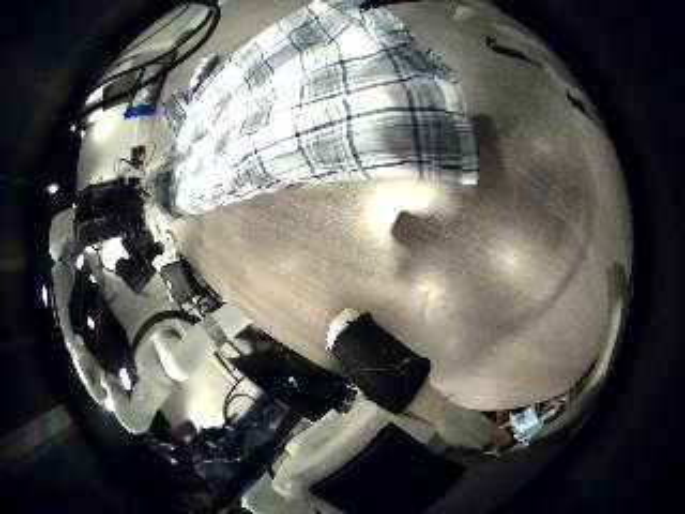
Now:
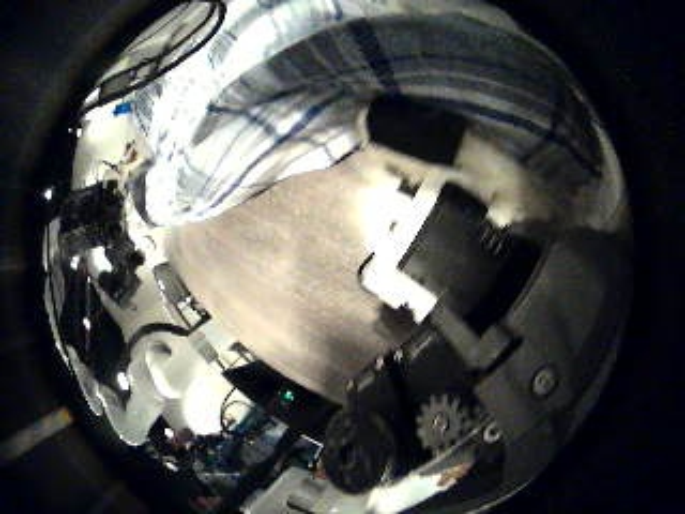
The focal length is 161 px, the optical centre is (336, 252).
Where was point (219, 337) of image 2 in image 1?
[233, 320]
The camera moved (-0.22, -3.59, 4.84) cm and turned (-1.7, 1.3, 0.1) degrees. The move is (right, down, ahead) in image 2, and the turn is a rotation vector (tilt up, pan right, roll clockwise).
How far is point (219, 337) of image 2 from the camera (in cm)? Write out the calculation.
In image 1: (233, 320)
Lens distortion: too large to triangulate
Depth ~ 34.1 cm
